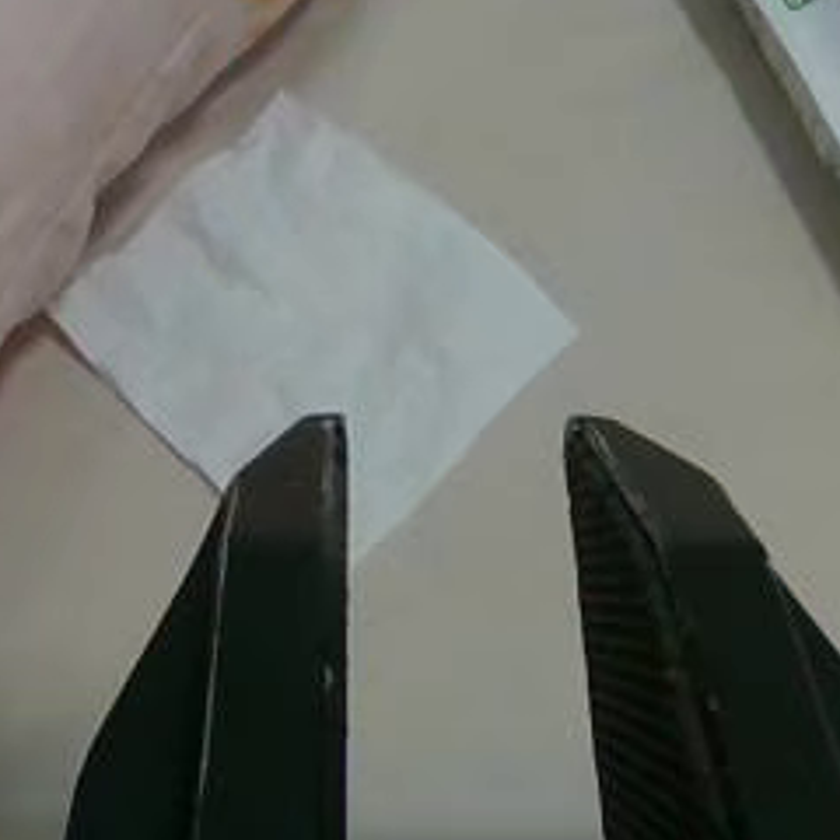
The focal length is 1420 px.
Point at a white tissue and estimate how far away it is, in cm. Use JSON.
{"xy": [295, 281], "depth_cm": 38.1}
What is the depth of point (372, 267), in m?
0.38
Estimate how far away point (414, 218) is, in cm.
39.3
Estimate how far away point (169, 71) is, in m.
0.34
